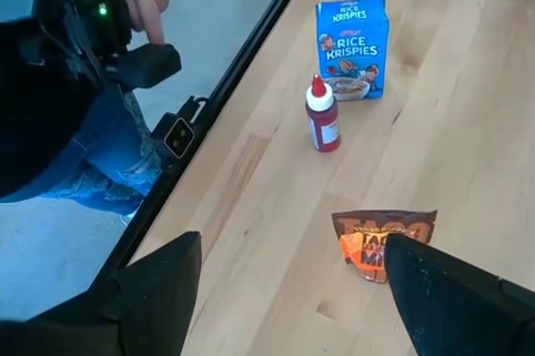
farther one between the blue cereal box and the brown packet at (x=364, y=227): The blue cereal box
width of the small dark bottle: 1.3 inches
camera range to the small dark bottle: 14.8 inches
